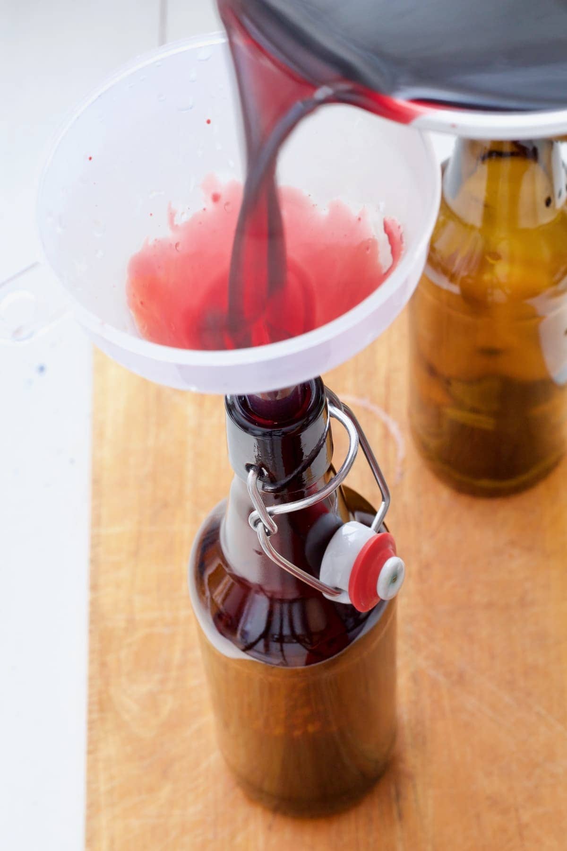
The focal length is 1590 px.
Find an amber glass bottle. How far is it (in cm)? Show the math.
Position in the image: (288, 628)
Opposite edges: (264, 400), (315, 812)
Span in pixels = √((315 − 264)² + (812 − 400)²) = 415 px
Physical span ≈ 13.1 cm
Depth = focal length × physical span / span in pixels = 1590 × 13.1 / 415 = 50.2 cm
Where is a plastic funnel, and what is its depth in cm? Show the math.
Position in the image: (171, 168)
Opposite edges: (42, 185), (426, 236)
Span in pixels = √((426 − 42)² + (236 − 185)²) = 387 px
Physical span ≈ 10.8 cm
Depth = focal length × physical span / span in pixels = 1590 × 10.8 / 387 = 44.4 cm
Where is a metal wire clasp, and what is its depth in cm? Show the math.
Position in the image: (270, 511)
Opposite edges: (272, 561), (360, 426)
Span in pixels = √((360 − 272)² + (561 − 426)²) = 161 px
Physical span ≈ 4.6 cm
Depth = focal length × physical span / span in pixels = 1590 × 4.6 / 161 = 45.4 cm
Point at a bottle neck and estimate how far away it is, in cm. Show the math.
Position in the image: (282, 479)
Opposite edges: (277, 595), (284, 392)
Span in pixels = √((284 − 277)² + (595 − 392)²) = 203 px
Physical span ≈ 5.7 cm
Depth = focal length × physical span / span in pixels = 1590 × 5.7 / 203 = 44.6 cm
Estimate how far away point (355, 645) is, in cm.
49.6
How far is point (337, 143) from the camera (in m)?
0.468
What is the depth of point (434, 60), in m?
0.444
